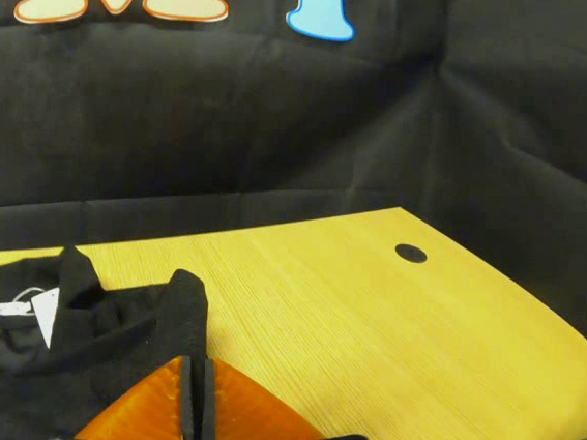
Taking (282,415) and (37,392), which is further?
(37,392)

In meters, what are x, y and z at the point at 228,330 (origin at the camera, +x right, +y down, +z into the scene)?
(-0.055, 0.117, 0.284)

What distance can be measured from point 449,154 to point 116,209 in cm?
73.4

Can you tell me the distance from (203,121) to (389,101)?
0.376 meters

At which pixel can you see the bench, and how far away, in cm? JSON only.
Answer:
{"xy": [370, 328], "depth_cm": 31.3}

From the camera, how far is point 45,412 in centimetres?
14.2

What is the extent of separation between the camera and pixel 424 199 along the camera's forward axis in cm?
77.9

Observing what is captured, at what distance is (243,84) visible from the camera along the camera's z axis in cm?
46.1

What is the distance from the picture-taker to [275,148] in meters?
0.541

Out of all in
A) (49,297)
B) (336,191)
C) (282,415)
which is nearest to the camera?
(282,415)

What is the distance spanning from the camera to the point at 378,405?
0.231 meters

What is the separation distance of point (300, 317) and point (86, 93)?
1.368ft

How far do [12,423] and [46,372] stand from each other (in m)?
0.061

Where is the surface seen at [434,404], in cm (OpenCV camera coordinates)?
(14.0, 18.1, 23.1)

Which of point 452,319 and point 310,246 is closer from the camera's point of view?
point 452,319

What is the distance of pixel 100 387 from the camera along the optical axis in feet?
0.593

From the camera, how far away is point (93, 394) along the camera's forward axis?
0.570 ft

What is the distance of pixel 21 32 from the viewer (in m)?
0.253
